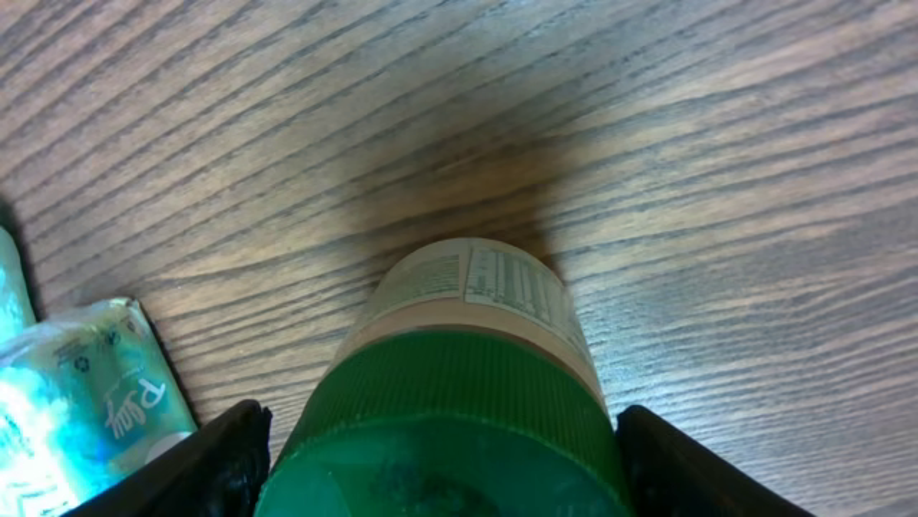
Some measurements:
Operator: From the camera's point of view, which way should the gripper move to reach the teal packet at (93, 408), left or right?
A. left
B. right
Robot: A.
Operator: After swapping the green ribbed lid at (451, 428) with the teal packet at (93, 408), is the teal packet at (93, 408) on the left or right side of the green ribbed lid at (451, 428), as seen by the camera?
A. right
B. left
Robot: A.
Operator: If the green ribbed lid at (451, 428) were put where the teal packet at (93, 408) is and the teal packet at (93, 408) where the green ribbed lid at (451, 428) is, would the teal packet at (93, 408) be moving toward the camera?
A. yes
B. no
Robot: A.
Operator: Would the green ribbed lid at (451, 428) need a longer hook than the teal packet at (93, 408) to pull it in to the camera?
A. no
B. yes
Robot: A.
